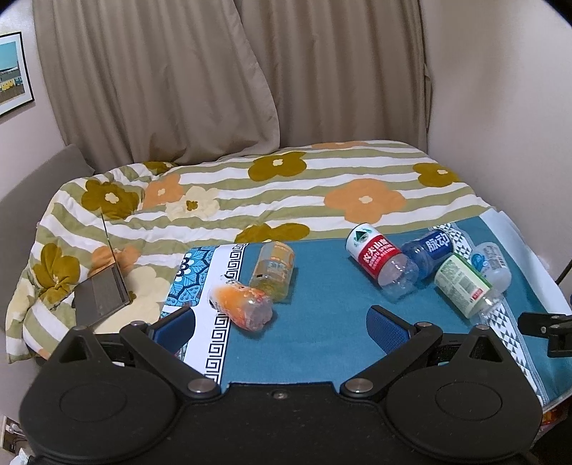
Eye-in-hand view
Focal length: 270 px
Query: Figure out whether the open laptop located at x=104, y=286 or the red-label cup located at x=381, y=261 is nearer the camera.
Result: red-label cup
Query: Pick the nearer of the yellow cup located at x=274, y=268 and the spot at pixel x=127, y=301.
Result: yellow cup located at x=274, y=268
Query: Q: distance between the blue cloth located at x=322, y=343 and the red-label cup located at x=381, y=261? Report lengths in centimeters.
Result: 14.5
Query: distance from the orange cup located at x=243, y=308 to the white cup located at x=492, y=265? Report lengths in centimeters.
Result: 38.4
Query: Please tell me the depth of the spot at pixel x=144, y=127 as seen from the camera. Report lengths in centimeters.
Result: 128.3
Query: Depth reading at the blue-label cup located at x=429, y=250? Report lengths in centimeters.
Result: 36.4
